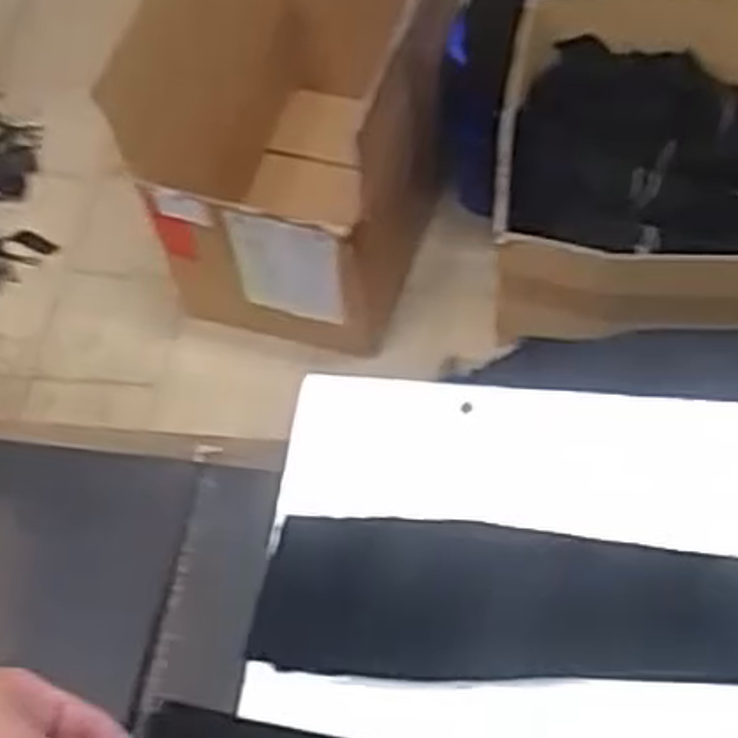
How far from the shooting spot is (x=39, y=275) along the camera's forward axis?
6.336 ft

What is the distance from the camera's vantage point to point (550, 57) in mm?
1325

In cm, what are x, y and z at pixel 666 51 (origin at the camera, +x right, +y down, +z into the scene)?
(35.0, -37.0, 133.7)

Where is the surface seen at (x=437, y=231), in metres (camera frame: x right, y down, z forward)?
(0.107, -0.208, 1.748)

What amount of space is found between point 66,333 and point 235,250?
316 millimetres

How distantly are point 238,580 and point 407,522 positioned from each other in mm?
732

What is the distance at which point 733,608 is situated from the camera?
67.2 centimetres

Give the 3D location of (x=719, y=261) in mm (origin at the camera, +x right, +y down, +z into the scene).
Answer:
(339, -103, 1086)

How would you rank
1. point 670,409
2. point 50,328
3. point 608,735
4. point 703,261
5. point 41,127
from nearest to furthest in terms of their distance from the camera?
point 608,735 < point 670,409 < point 703,261 < point 50,328 < point 41,127

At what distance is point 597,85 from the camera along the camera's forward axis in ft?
4.309

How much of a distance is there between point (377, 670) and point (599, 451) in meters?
0.204

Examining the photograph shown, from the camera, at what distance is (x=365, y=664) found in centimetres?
68.1

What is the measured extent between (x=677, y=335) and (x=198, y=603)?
0.680 metres

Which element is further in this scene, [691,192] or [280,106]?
[280,106]

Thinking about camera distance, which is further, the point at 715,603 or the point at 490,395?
the point at 490,395

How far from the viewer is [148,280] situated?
5.978 ft

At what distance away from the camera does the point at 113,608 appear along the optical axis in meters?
1.442

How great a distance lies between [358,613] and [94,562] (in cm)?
83.6

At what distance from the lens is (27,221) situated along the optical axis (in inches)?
78.80

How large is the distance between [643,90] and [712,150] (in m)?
0.107

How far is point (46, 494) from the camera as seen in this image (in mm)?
1494

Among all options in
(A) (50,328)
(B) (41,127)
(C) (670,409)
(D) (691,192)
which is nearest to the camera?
(C) (670,409)

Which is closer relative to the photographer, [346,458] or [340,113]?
[346,458]
